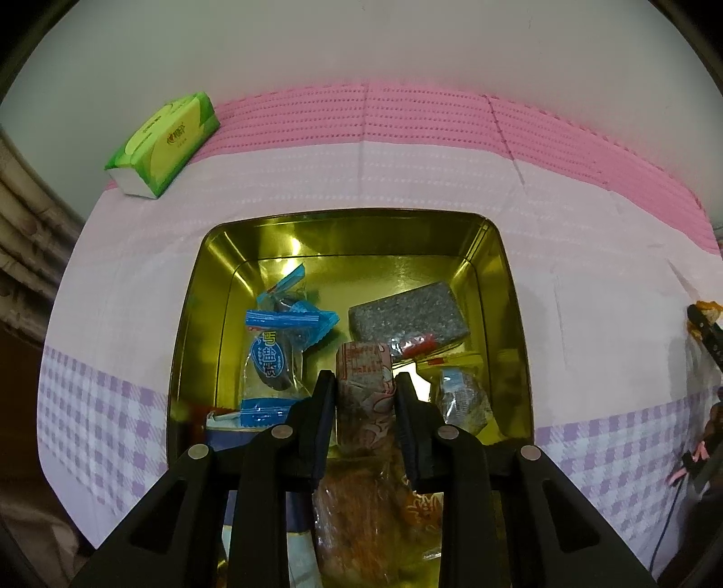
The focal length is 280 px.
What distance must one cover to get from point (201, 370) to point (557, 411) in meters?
0.228

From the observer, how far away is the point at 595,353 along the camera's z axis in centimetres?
15.5

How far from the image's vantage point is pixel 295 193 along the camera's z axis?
213mm

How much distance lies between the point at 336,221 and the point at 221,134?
25.5 cm

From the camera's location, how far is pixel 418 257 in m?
0.184

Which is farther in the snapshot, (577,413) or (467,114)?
(467,114)

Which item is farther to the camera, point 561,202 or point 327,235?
point 561,202

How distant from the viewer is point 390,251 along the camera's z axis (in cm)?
18.1

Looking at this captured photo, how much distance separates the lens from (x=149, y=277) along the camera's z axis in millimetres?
193

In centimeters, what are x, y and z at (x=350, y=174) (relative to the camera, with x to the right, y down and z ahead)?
(-1.0, -11.1, 21.8)

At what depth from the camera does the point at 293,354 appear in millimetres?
136

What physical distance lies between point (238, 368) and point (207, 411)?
3.5 cm

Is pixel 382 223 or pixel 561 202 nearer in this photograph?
pixel 382 223

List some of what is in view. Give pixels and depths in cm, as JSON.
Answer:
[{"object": "pink-wrapped snack", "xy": [364, 385], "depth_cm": 10.6}, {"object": "gold tin", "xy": [348, 222], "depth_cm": 15.1}]

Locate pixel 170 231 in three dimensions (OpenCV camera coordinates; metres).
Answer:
(-0.181, -0.070, 0.210)

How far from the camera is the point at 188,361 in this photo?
0.420 feet

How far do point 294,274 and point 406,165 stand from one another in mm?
144

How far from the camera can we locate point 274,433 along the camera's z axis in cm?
7.6
